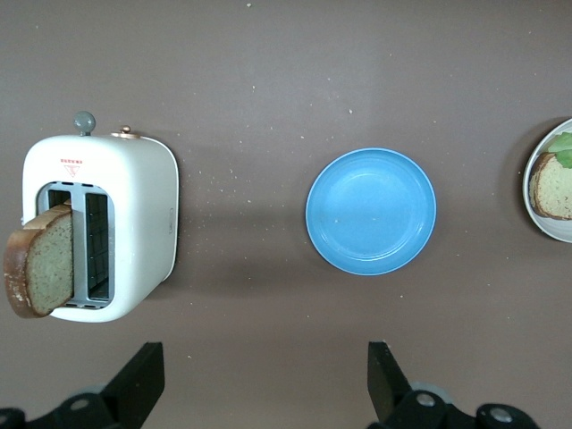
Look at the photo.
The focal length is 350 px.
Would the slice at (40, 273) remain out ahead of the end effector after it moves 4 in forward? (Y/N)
Y
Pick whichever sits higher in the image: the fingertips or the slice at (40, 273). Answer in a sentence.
The slice at (40, 273) is higher in the image.
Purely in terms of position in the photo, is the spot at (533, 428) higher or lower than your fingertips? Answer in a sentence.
In the photo, the spot at (533, 428) appears lower than the fingertips.
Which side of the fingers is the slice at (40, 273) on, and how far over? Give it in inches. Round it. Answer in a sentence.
The side-to-side move that centers the gripper on the slice at (40, 273) is 9 in left.
